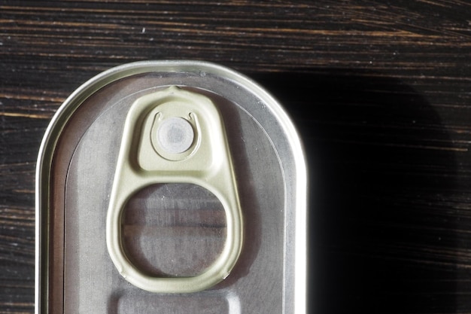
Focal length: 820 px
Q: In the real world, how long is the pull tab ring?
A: 4.0 cm
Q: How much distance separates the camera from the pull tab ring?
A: 16.1 cm
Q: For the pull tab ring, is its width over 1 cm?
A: yes
